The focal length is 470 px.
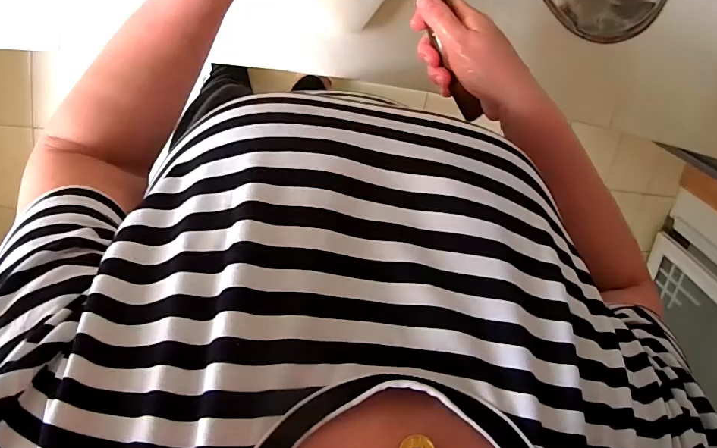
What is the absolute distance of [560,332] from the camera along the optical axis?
192 mm

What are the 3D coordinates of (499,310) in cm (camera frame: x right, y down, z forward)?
(6.2, 3.9, 19.7)

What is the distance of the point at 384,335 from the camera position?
0.19 meters

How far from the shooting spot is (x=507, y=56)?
1.113ft

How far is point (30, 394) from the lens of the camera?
5.55 inches

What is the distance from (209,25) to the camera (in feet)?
0.98

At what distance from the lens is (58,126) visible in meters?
0.26

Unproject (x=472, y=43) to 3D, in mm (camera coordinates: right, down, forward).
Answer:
(94, -139, 340)

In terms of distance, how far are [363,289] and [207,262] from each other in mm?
66

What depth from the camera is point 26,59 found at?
3.327 feet

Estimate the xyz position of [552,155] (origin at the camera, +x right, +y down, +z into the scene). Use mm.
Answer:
(157, -51, 348)

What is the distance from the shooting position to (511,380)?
18.1 centimetres

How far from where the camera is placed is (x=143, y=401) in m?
0.14
